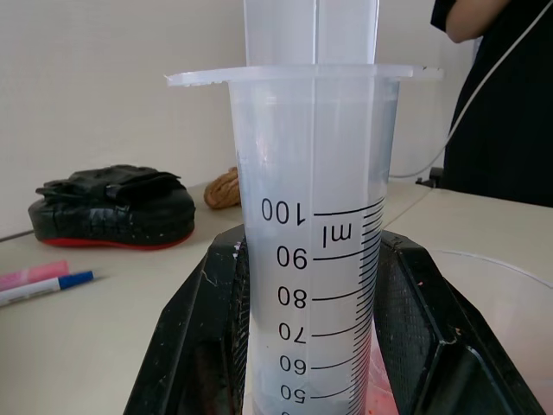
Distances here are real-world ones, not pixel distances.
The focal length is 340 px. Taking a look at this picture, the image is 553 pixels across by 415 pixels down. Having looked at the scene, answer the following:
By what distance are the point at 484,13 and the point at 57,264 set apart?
0.825m

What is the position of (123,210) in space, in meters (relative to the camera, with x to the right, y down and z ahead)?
(-0.179, 0.003, 0.409)

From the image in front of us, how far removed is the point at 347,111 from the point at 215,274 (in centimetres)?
4.2

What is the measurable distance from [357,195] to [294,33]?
36 millimetres

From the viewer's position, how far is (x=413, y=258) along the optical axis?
0.075m

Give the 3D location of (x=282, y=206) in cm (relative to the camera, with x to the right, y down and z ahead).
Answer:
(0.2, 0.0, 7.2)

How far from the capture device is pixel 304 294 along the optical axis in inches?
3.02

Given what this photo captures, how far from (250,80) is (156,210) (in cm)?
38.6

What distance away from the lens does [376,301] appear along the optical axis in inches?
3.56

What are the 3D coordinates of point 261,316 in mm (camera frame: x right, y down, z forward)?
(-3, 27, 85)

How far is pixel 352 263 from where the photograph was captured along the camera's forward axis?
75mm

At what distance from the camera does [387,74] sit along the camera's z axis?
0.217 ft

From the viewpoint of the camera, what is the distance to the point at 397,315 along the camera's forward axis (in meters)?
0.074

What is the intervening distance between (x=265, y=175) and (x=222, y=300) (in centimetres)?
2.7

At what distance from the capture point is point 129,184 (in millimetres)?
420

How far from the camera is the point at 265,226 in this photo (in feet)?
0.248

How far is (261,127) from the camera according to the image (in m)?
0.070

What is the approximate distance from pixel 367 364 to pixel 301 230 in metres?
0.049
